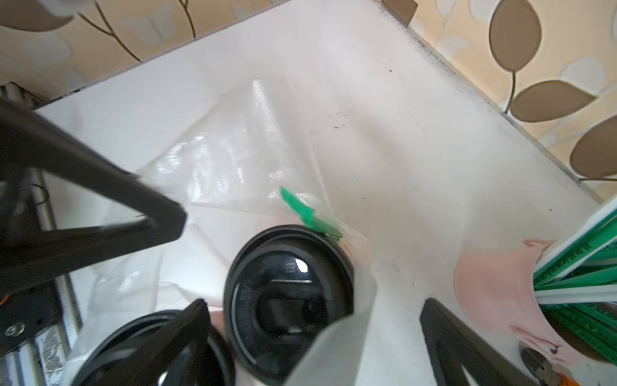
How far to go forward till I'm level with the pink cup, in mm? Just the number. 110
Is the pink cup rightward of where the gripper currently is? Yes
